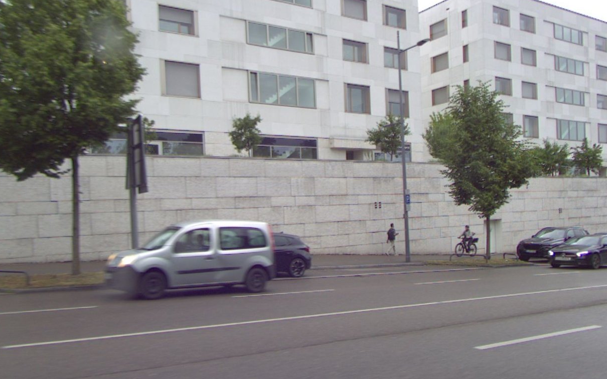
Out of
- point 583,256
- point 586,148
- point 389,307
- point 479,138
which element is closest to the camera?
point 389,307

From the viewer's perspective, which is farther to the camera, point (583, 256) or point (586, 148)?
point (586, 148)

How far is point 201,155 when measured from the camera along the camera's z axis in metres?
22.6

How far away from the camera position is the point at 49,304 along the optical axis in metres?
9.39

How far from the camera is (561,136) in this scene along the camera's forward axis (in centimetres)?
5038

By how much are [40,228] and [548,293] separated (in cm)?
1729

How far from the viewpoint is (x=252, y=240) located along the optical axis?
12.4 metres

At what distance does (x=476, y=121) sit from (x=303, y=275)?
12.1m

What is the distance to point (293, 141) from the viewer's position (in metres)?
31.8

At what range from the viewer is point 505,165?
2253 centimetres

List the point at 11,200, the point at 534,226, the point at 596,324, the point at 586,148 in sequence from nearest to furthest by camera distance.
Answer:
the point at 596,324
the point at 11,200
the point at 534,226
the point at 586,148

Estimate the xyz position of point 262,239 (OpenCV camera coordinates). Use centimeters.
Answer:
(-109, 125, 1261)

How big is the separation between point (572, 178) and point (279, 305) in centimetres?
3896

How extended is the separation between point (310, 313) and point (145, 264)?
166 inches

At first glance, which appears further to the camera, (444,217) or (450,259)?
(444,217)

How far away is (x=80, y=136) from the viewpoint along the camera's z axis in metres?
12.4

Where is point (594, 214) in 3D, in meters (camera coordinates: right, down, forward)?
(24.16, 2.08, 43.35)

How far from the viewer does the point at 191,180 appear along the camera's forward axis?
22219 mm

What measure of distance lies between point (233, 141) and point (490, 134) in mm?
12138

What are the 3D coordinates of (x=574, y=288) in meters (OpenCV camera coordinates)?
(6.79, 2.42, 12.92)

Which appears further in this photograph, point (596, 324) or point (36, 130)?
point (36, 130)

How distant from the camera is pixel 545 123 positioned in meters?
49.0

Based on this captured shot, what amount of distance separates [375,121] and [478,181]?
13.1m
